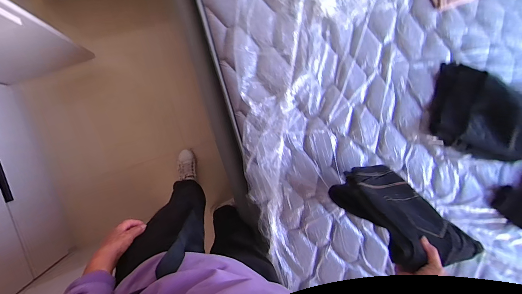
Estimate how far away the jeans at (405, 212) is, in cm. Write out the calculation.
Edges: (344, 172), (454, 263)
Actual size: about 32.3 cm
Size in the image = sqrt((454 - 344)^2 + (263 - 172)^2) = 143 px
Focal length: about 270 px
Depth = focal length * actual size / size in the image = 270 * 32.3 / 143 = 61.0 cm
